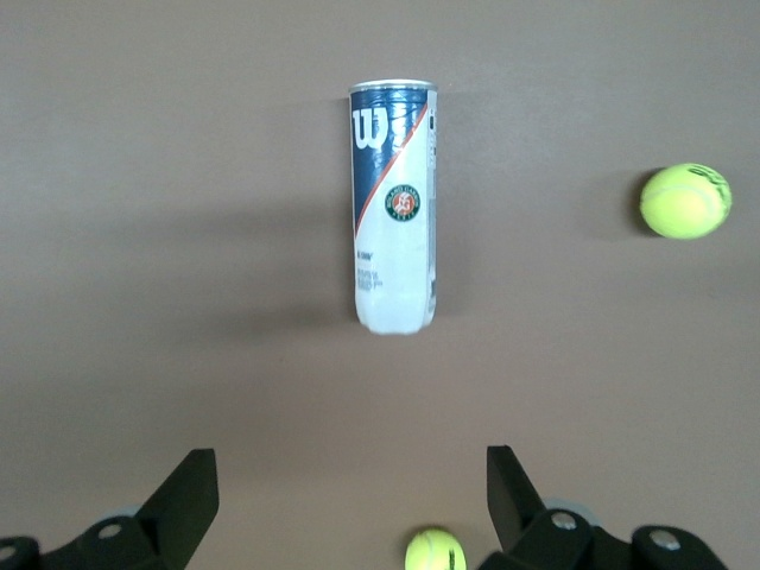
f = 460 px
**Question:** Whether the can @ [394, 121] is to the gripper's right. Reply YES or NO.
**Answer:** YES

**Question:** Please give the horizontal and the vertical move that line up the jaws with the ball @ [686, 196]. Report lengths in inches. Just the number. Count left and up as positive.
**Answer:** [-10.6, +4.3]

**Question:** Measured only along the gripper's pointing direction, how far away from the fingertips is the ball @ [686, 196], in inches? Just the number.
**Answer:** 9.2

**Question:** Which way, up or down in its own camera frame, should the end effector shift to point directly at the can?
**Answer:** up

